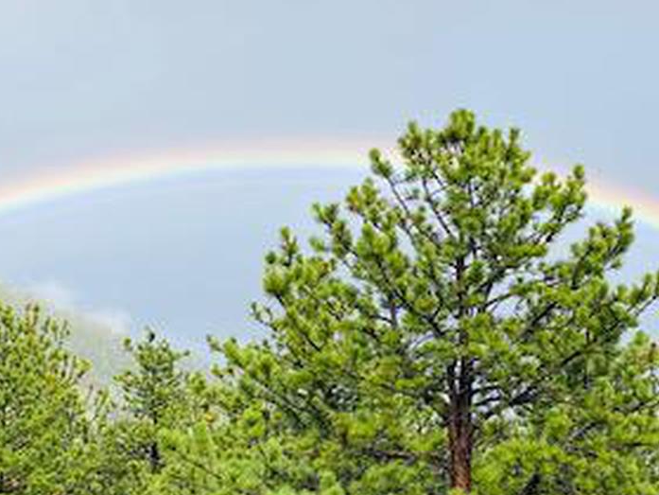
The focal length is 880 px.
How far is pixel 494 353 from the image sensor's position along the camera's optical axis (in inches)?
368

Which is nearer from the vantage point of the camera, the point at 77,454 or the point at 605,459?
the point at 605,459

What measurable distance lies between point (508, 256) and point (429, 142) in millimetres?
1685

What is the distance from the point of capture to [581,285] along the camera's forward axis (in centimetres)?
940

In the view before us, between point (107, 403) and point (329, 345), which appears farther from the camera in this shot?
point (107, 403)

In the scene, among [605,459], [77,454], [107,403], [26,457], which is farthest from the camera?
[107,403]

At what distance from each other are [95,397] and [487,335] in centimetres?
2121

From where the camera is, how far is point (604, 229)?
941 cm

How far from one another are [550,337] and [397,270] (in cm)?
185

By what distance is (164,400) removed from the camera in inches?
921

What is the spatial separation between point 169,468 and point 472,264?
18.8ft

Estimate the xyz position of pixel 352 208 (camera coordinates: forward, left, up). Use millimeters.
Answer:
(10357, -288, 433)

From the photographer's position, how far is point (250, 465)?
29.6ft

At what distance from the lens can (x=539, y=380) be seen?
9635mm

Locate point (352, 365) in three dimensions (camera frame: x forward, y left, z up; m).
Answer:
(9.84, -0.27, -1.34)

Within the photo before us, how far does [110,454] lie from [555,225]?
16259 millimetres

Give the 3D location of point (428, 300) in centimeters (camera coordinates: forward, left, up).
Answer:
(951, -110, -59)

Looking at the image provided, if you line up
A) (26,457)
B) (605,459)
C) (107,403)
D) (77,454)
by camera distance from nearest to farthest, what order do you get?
(605,459)
(26,457)
(77,454)
(107,403)

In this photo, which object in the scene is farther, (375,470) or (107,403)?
(107,403)

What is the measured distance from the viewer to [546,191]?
9.79 m

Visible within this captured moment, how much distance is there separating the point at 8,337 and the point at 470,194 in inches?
480

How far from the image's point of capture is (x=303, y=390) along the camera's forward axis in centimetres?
1104

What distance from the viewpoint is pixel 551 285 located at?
9.55 meters
